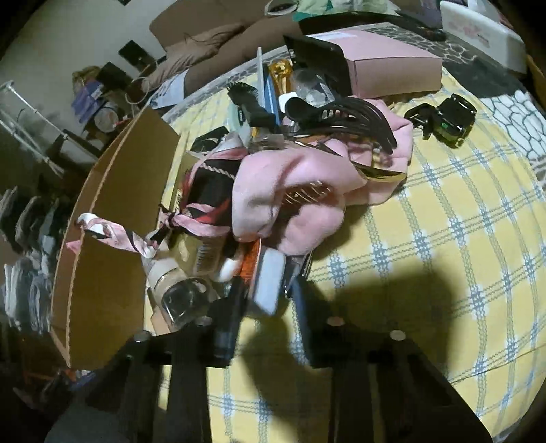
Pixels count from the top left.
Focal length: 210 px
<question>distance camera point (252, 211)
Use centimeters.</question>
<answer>10.2 cm</answer>
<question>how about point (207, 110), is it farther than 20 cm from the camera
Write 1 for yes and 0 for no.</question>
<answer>1</answer>
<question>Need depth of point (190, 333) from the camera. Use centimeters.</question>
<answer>7.0 cm</answer>
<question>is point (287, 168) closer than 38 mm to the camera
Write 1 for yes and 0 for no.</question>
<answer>0</answer>
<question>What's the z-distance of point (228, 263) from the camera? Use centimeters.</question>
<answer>14.1 cm</answer>
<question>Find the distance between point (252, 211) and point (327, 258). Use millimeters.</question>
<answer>62 mm</answer>
